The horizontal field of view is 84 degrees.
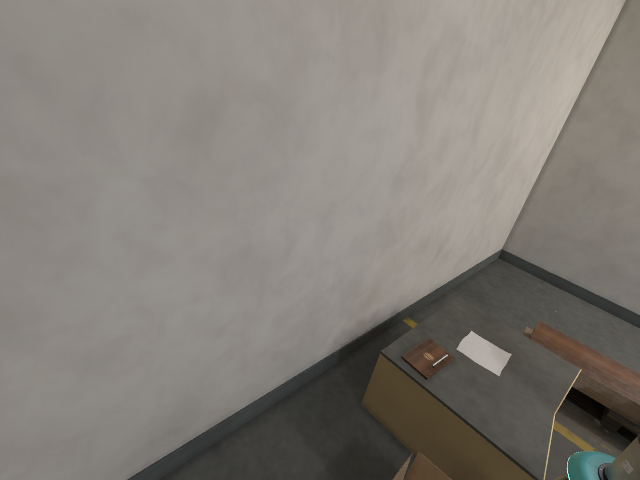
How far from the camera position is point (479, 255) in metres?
3.547

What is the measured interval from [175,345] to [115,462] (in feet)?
1.662

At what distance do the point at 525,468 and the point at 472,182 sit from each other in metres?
1.710

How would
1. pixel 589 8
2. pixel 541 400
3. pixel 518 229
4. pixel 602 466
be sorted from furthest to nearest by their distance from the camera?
pixel 518 229, pixel 589 8, pixel 541 400, pixel 602 466

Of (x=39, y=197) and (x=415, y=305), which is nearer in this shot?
(x=39, y=197)

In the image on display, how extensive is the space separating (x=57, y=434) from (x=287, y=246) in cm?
91.9

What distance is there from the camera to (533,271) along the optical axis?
12.881 ft

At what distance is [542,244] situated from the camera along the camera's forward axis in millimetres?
3820

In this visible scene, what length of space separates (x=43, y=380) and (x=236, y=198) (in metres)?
0.712

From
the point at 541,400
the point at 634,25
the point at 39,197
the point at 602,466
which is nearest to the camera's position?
the point at 39,197

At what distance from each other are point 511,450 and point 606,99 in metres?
3.325

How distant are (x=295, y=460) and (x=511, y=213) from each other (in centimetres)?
319.1

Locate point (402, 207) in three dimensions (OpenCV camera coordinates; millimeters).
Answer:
(447, -176, 1909)

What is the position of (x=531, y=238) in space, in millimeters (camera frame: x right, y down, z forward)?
(2332, -17, 3884)

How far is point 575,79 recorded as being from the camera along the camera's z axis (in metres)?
3.046

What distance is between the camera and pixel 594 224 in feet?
11.362

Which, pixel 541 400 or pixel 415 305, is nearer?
pixel 541 400

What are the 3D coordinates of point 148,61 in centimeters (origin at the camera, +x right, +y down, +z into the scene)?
(-37.3, -38.9, 76.7)

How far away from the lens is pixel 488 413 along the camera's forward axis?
159.9cm

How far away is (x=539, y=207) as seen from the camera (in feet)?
12.365

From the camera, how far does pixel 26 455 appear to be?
1.007 metres

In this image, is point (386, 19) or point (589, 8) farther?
point (589, 8)

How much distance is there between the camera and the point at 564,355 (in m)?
2.341
